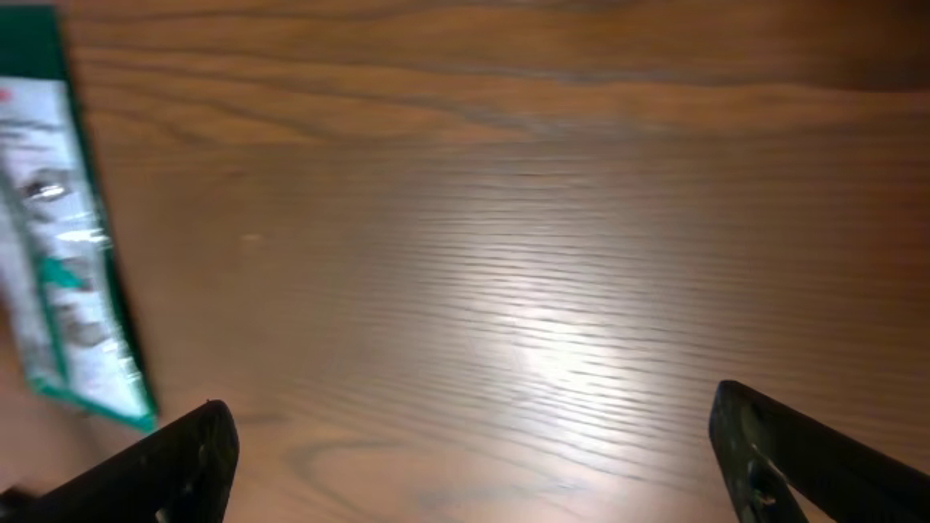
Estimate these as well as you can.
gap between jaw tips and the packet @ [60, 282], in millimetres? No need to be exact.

~354 mm

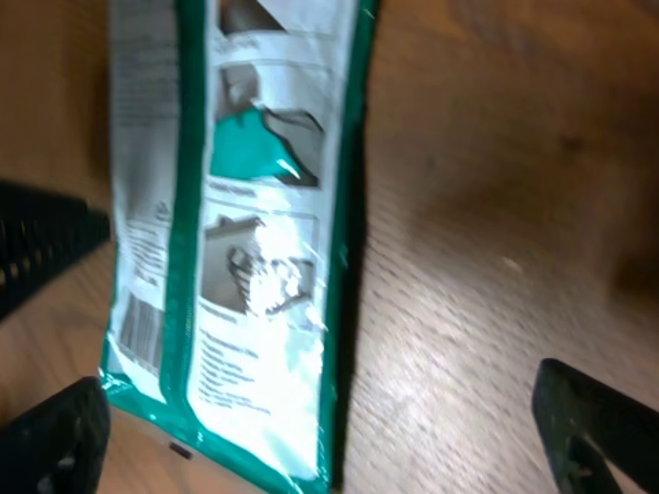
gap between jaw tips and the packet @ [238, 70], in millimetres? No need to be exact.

~115 mm

